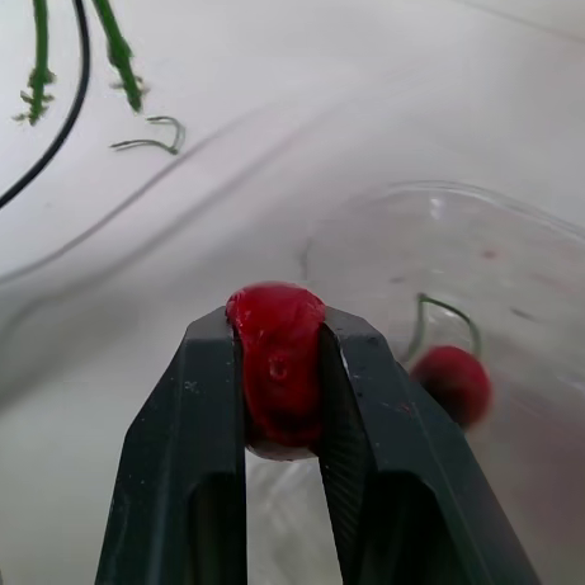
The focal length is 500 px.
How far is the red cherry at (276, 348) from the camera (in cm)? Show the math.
True span ~ 2.6 cm
Endpoints: (276, 283), (276, 443)
Apparent span = 443 - 283 = 160 px
Distance = focal length * true span / apparent span = 500 * 2.6 / 160 = 8.1 cm
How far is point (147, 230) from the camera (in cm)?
30.0
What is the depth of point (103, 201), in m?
0.325
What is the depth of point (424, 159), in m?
0.254
